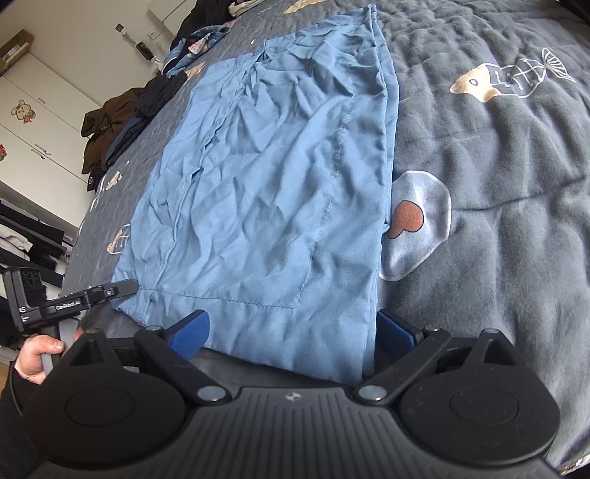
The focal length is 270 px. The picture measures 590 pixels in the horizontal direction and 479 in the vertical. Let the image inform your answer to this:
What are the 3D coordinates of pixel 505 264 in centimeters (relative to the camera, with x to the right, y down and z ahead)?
(10.7, 0.8, 10.8)

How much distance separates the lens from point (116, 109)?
1006 mm

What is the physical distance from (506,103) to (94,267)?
648mm

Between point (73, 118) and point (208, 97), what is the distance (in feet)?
7.57

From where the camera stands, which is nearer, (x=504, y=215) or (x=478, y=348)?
(x=478, y=348)

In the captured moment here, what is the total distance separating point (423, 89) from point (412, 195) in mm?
114

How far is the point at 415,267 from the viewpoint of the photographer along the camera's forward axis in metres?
0.14

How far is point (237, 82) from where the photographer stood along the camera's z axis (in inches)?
14.44

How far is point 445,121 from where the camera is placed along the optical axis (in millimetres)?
164

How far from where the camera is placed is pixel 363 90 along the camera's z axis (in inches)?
8.59

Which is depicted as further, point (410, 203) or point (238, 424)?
point (410, 203)

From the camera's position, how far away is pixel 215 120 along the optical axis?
348 millimetres

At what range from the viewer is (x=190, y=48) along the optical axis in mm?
840

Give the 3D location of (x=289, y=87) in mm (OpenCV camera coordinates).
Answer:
(-3, -191, 287)

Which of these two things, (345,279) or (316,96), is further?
(316,96)

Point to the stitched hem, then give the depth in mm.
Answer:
[236, 301], 177 mm

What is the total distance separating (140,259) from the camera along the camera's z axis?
0.944 feet

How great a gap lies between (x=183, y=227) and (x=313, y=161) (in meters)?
0.14
